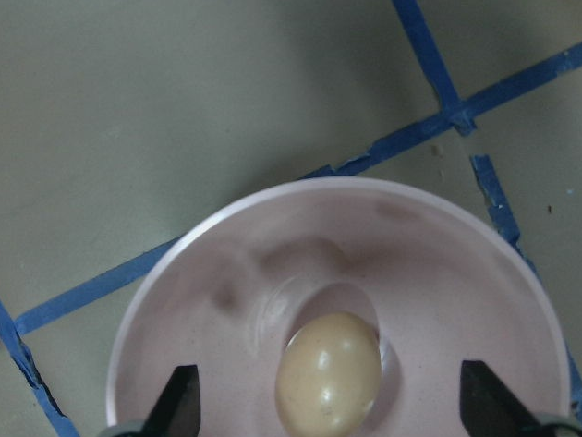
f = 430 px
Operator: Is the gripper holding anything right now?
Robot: No, nothing.
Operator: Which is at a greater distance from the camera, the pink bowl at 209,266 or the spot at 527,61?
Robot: Measured from the camera, the farther of the pink bowl at 209,266 and the spot at 527,61 is the spot at 527,61.
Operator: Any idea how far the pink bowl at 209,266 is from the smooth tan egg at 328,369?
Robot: distance from the pink bowl at 209,266 to the smooth tan egg at 328,369 is roughly 6.2 centimeters
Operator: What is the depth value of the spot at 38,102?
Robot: The distance from the camera to the spot at 38,102 comes out to 19.3 centimeters.
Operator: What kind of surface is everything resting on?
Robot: It's a plain grey surface marked with strips of blue tape.
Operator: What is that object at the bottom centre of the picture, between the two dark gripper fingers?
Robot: It looks like a smooth, tan egg or an egg-shaped object.
